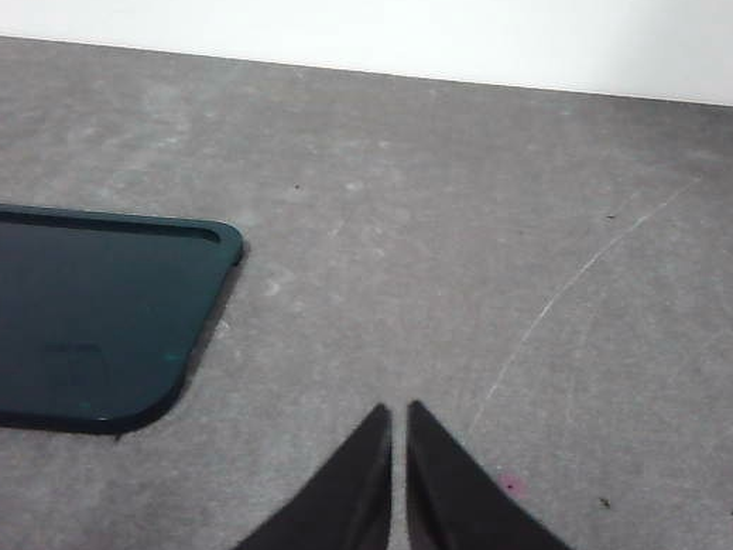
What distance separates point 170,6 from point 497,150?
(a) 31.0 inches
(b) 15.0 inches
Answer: (b)
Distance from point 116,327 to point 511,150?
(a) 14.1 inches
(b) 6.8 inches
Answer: (a)
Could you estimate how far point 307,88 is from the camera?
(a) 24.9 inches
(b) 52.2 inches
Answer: (a)
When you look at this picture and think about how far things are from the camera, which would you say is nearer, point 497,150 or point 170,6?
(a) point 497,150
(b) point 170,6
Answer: (a)
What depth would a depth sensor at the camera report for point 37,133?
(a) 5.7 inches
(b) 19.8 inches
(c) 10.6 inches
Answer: (b)
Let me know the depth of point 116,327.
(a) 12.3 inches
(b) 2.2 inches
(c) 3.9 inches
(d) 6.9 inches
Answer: (a)
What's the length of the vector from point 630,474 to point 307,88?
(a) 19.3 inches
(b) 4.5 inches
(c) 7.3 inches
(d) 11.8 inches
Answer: (a)
